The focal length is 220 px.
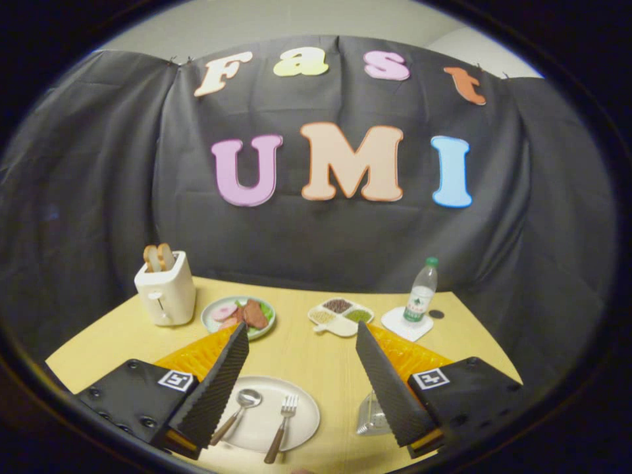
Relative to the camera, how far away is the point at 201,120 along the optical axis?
0.679 metres

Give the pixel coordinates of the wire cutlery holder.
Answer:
(371,416)

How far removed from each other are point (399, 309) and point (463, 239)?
1.224 feet

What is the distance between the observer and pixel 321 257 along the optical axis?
0.775 meters

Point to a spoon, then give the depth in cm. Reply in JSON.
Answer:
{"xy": [245, 401], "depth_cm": 25.5}

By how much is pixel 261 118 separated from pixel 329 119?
0.247 m

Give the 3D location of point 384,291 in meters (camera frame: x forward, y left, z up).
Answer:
(0.778, -0.267, -0.237)

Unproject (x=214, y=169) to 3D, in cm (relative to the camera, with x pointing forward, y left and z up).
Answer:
(72.9, 38.4, 30.2)

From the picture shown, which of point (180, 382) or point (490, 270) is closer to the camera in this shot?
point (180, 382)

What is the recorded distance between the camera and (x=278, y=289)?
71.0cm

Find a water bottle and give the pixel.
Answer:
(421, 293)

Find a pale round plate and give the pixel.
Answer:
(302,421)

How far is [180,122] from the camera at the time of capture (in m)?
0.687

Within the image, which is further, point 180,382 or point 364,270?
point 364,270

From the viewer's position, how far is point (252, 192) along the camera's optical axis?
741 mm

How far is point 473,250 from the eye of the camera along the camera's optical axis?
25.17 inches

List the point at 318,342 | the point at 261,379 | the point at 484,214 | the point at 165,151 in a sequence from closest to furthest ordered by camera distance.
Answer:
the point at 261,379 → the point at 318,342 → the point at 484,214 → the point at 165,151

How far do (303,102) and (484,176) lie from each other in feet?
2.364

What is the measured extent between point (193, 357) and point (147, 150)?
108.8 cm

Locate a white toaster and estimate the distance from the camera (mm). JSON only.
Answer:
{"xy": [166, 289], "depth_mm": 420}

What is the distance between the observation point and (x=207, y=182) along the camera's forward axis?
0.746 m

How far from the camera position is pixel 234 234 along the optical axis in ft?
2.600
